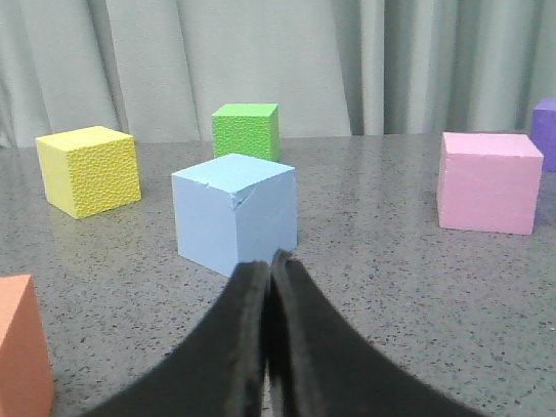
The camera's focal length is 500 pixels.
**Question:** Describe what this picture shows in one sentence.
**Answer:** Several differently coloured blocks are spread over a speckled grey surface in front of a pale pleated backdrop, with a dark gripper reaching in from the bottom.

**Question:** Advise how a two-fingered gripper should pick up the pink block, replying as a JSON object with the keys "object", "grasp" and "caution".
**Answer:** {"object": "pink block", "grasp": "Close the fingers on two opposite flat sides, if the gripper opens wide enough, and lift straight up.", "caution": "Keep the fingers parallel to the sides so the block doesn't twist or slip."}

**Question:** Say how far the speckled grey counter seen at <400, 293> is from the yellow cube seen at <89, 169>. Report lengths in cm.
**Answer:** Roughly 26.4 centimeters.

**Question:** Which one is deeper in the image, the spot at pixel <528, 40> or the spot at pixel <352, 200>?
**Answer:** The spot at pixel <528, 40>.

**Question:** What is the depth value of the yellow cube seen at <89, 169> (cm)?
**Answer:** Roughly 40.9 centimeters.

